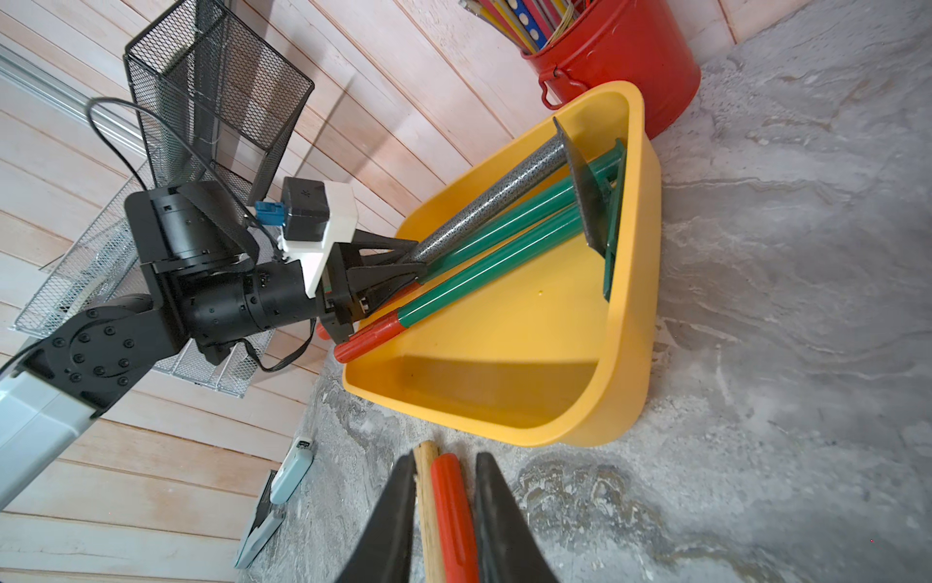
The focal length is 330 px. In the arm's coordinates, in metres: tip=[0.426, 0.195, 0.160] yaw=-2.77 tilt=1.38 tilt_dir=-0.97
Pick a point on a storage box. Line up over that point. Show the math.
Storage box: at (637, 263)
Where the gripper would land: (673, 548)
Gap right in the picture: about 0.058 m (measured in the arm's xy plane; from this camera angle, the point appears left of the landing spot)
Gap up in the picture: about 0.100 m
Picture right, in the arm's axes = (cos(yaw), sin(yaw)) = (cos(-2.77), sin(-2.77)) = (-0.932, -0.363)
Picture up, in the arm's axes = (-sin(yaw), cos(yaw)) = (0.363, -0.932)
Move = gap right * picture right + gap up * picture up = 0.058 * (-0.932, -0.363) + 0.100 * (0.363, -0.932) = (-0.018, -0.114) m
New position = tip + move = (0.426, 0.195) + (-0.018, -0.114) = (0.408, 0.081) m
Length of the move = sqrt((-0.018)^2 + (-0.114)^2) = 0.115 m
Lined up before the move (within 0.02 m)? 0.115 >= 0.02, so no
